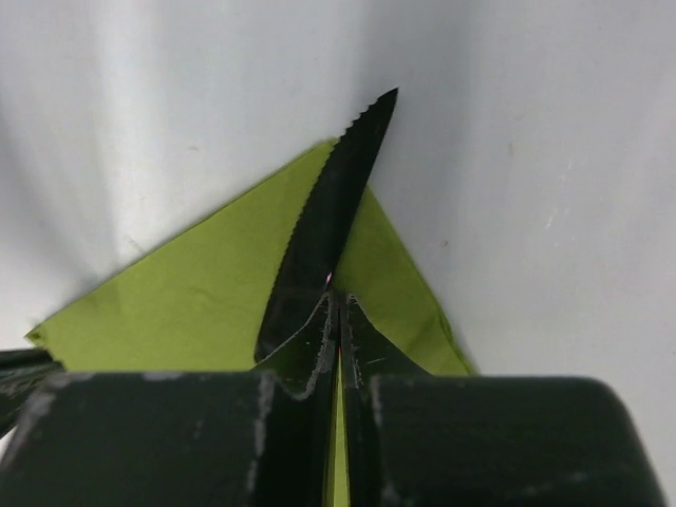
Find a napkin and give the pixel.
180,306
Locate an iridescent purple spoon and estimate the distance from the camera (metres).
This photo doesn't show any iridescent purple spoon.
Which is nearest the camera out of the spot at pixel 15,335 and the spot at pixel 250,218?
the spot at pixel 250,218
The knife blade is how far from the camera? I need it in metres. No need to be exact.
0.14 metres
